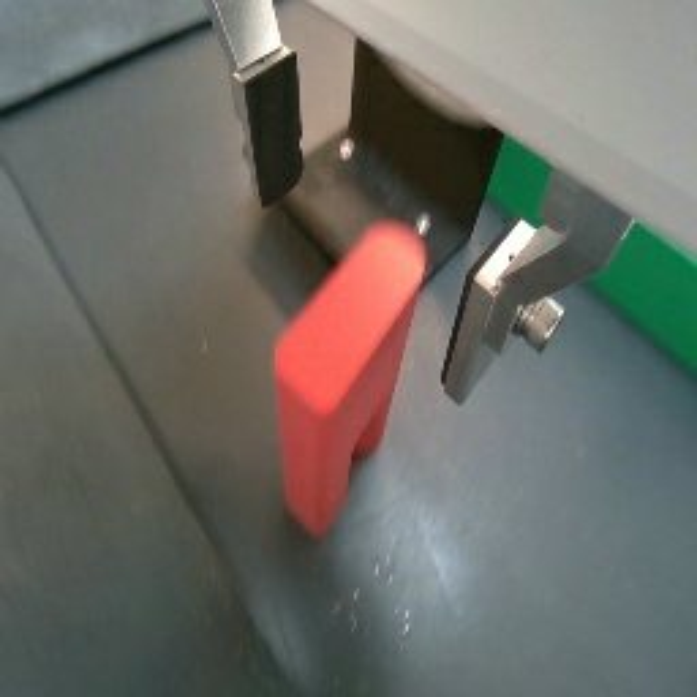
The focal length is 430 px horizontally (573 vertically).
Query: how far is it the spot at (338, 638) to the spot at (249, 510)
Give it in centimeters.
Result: Just about 6.2 cm.
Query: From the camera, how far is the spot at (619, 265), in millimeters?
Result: 268 mm.
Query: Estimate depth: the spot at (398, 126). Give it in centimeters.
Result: 29.8 cm from the camera.
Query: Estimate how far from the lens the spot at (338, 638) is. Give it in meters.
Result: The depth is 0.189 m.
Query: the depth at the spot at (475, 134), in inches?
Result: It's roughly 10.0 in from the lens.
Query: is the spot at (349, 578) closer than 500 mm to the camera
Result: Yes
